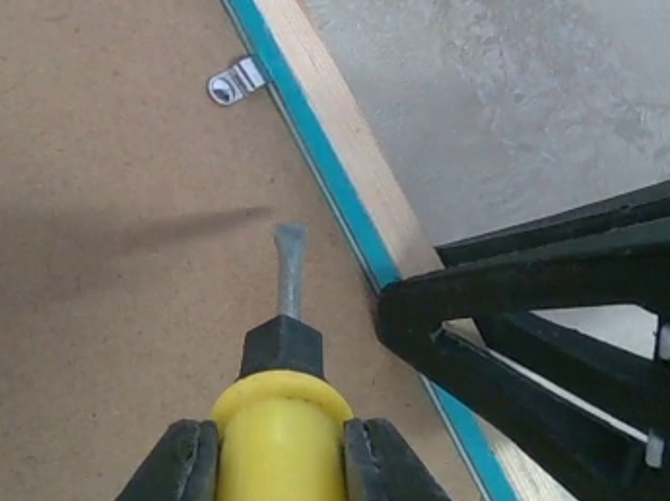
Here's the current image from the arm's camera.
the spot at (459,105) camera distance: 0.238 metres
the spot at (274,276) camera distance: 0.176 metres
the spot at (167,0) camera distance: 0.181 metres
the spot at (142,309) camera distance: 0.156 metres
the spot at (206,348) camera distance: 0.162 metres
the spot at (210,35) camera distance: 0.185 metres
